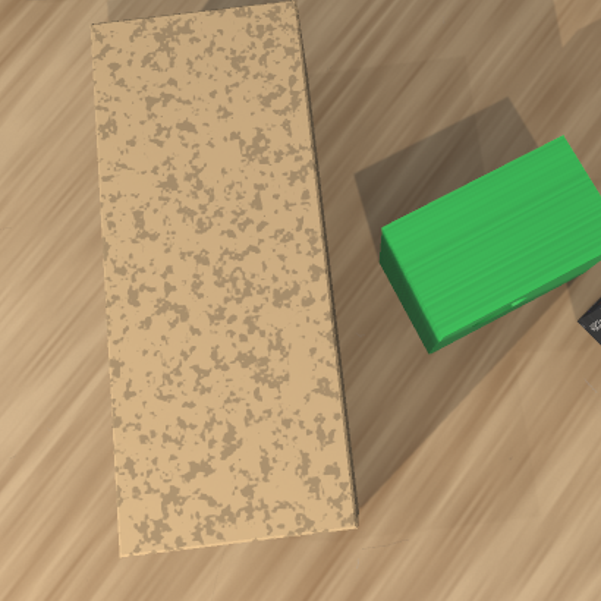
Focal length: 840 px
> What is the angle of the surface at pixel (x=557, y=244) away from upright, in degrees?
About 90°
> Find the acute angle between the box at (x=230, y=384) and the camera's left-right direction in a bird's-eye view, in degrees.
About 84°
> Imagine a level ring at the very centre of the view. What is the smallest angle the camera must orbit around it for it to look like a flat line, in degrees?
About 80°
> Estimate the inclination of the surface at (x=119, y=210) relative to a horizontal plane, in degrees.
About 0°
